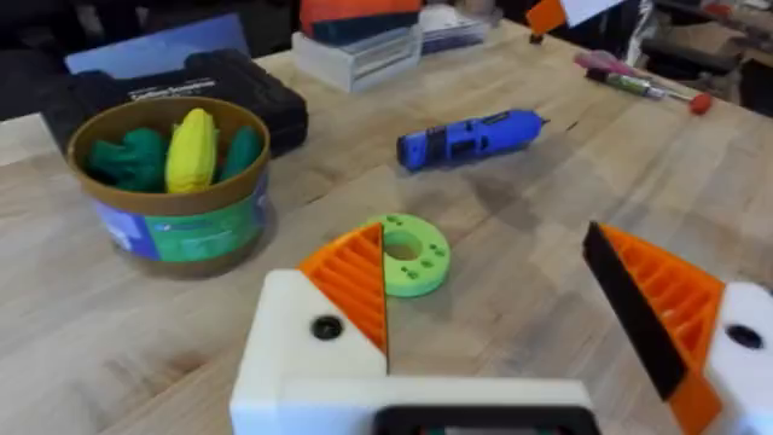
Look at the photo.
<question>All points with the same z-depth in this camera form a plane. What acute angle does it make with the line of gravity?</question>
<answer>roughly 41 degrees</answer>
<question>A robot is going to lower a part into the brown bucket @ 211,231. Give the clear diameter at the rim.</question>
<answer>roughly 13 centimeters</answer>
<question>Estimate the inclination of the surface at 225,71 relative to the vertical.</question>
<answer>roughly 88 degrees</answer>
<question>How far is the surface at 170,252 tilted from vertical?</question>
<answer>roughly 7 degrees</answer>
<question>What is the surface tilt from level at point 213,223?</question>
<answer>roughly 84 degrees</answer>
